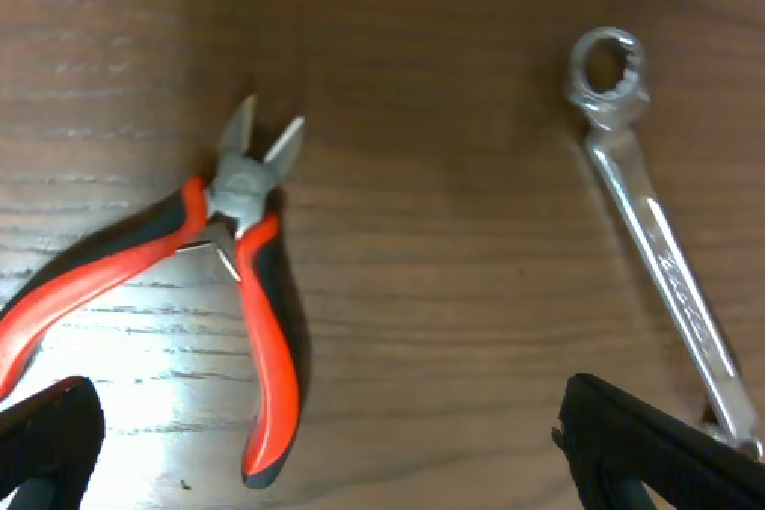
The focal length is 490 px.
If someone wants to set a spoon beside the silver wrench at pixel x=613, y=107 on the side opposite the gripper, which side, left or right, in the camera's view should they use? right
If a scanner swept across the photo starting from its right edge, which would it reach first, the silver wrench at pixel x=613, y=107 or the pliers at pixel x=227, y=201? the silver wrench
Is the claim 'the pliers at pixel x=227, y=201 is not on the right side of the photo' correct? yes
If you pan a magnifier upward starting at the photo's bottom edge, which of the pliers at pixel x=227, y=201 or the silver wrench at pixel x=613, y=107 does it pass over first? the pliers
